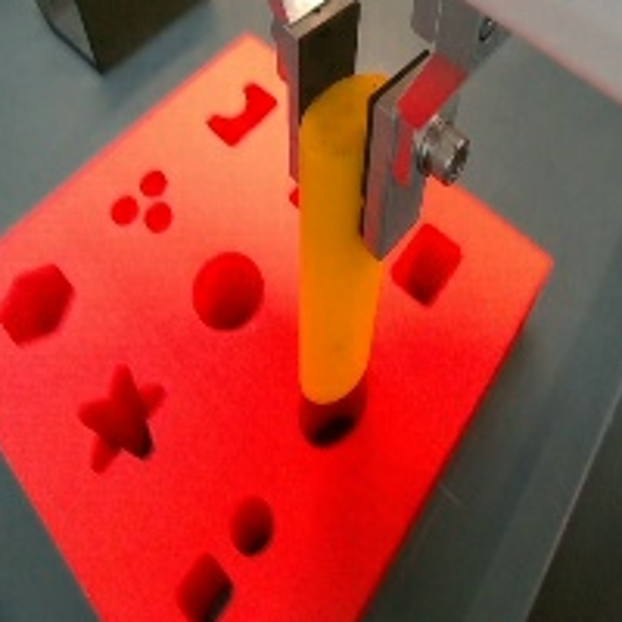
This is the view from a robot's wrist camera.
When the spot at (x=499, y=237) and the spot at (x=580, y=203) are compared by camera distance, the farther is the spot at (x=580, y=203).
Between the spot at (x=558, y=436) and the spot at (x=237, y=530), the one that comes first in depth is the spot at (x=237, y=530).
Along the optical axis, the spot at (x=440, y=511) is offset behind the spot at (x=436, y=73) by 14.7 cm.
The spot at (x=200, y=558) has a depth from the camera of 19.3 cm.
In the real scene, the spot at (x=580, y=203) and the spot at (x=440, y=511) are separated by 19.7 cm, point to point.
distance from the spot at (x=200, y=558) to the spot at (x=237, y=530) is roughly 1.8 cm
